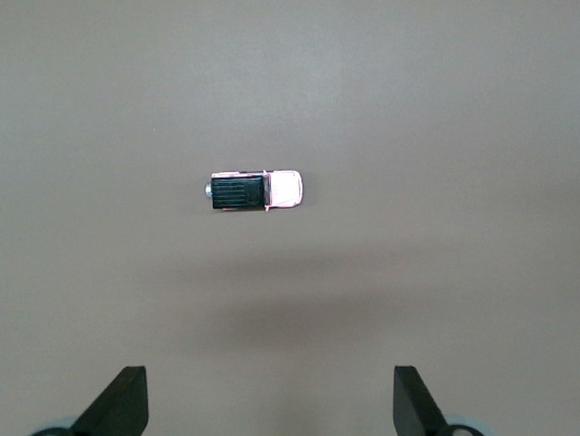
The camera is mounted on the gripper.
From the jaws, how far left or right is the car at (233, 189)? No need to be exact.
left by 8cm
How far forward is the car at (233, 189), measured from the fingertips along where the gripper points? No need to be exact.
41cm
